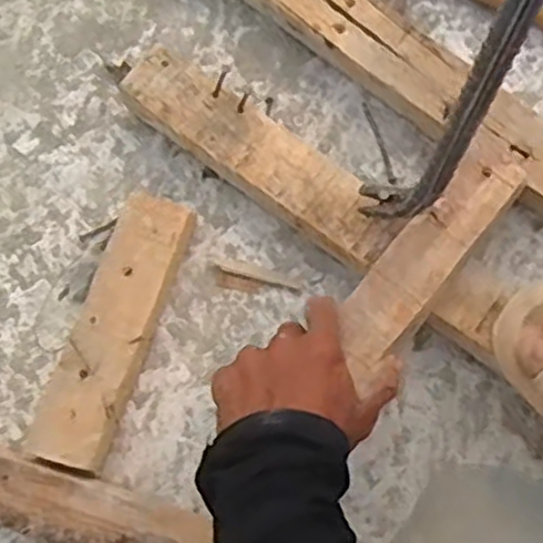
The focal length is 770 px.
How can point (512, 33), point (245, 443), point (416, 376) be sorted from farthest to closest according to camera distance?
1. point (416, 376)
2. point (245, 443)
3. point (512, 33)

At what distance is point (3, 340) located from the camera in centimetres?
62.9

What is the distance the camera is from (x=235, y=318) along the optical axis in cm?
62.3

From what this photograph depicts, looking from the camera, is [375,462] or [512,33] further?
[375,462]

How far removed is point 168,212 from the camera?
24.03 inches

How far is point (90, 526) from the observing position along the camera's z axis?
555 mm

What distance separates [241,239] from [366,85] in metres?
0.168

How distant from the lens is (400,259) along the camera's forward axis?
1.799 ft

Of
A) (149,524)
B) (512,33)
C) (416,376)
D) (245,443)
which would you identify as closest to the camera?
(512,33)

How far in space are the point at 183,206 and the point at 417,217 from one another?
0.198 meters

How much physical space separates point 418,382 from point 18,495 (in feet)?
1.017

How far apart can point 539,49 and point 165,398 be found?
434 millimetres

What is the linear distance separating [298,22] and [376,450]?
0.355m

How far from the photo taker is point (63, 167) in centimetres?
65.9

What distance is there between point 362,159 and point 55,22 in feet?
0.996

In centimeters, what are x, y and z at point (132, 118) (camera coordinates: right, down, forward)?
(-12.0, -13.3, 66.4)

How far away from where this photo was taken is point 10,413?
2.014 ft

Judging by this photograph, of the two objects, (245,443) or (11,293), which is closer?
(245,443)

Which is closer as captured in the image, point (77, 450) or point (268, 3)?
point (77, 450)

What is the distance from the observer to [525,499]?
0.399m

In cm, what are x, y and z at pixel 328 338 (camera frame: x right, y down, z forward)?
(3.6, 4.2, 48.5)

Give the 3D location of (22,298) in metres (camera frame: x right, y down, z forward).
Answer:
(-0.204, 0.022, 0.636)

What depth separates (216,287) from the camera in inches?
24.78
